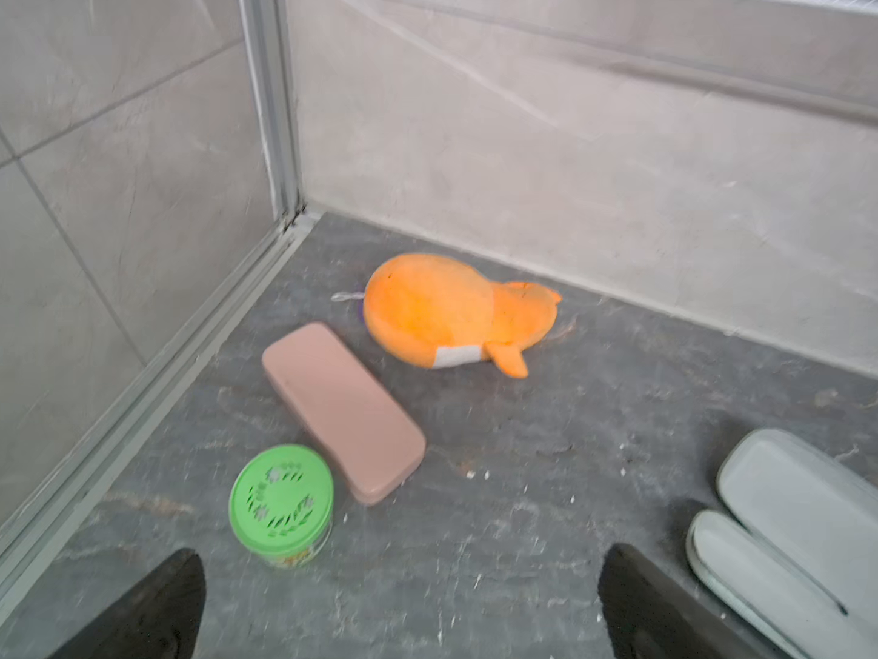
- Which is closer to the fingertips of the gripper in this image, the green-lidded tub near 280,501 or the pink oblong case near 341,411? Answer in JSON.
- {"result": "green-lidded tub"}
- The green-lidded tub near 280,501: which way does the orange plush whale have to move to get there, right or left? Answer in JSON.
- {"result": "left"}
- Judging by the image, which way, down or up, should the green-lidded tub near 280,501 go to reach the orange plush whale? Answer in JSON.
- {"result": "up"}
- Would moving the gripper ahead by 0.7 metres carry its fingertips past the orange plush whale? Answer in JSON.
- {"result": true}
